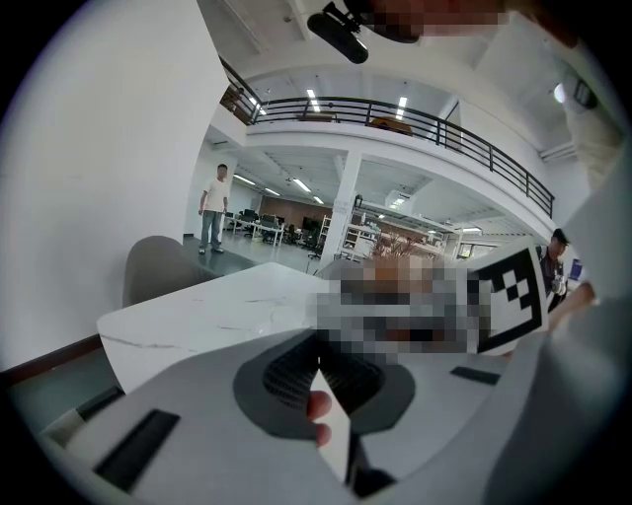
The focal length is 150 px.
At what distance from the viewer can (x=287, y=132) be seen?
2.335 meters

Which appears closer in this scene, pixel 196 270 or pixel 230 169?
pixel 196 270

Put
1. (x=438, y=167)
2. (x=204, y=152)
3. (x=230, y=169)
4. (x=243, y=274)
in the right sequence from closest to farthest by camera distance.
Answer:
(x=243, y=274) → (x=438, y=167) → (x=204, y=152) → (x=230, y=169)

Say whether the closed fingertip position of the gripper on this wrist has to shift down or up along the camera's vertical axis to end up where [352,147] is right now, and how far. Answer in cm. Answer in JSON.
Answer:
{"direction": "up", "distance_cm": 176.1}

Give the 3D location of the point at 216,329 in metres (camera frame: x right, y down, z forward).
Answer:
(-0.191, 0.149, 0.236)

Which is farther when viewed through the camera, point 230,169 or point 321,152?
point 230,169

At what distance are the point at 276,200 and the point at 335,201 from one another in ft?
12.926

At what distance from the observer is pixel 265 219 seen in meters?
5.193

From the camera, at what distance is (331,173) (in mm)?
3812

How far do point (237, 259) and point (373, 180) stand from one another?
372.1 centimetres

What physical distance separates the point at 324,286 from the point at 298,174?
4747 millimetres

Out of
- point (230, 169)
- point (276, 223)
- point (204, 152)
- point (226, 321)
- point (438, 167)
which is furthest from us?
point (276, 223)

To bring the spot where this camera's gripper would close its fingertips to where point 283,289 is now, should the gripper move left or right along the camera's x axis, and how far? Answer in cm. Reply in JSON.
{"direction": "left", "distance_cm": 12.0}

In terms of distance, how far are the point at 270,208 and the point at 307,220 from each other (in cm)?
164.9

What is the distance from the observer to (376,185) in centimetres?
375.5

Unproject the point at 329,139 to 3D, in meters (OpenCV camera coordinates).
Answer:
(0.212, -1.914, 2.177)

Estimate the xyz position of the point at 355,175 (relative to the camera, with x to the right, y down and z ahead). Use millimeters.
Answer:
(603, -1224, 2172)

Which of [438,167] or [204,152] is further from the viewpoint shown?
[204,152]

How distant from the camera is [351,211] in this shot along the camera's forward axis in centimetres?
233.1

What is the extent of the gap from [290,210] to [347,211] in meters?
3.632

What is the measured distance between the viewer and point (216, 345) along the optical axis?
7.99 inches

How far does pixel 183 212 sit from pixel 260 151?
2.960m

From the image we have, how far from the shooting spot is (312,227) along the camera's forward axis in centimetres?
536.2

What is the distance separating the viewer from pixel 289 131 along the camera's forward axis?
229.3 centimetres

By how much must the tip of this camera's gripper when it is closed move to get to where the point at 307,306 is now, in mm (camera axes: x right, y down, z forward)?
(-35, 108, 319)

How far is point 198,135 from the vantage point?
2.413 ft

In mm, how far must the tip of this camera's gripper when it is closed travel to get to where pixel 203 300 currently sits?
343
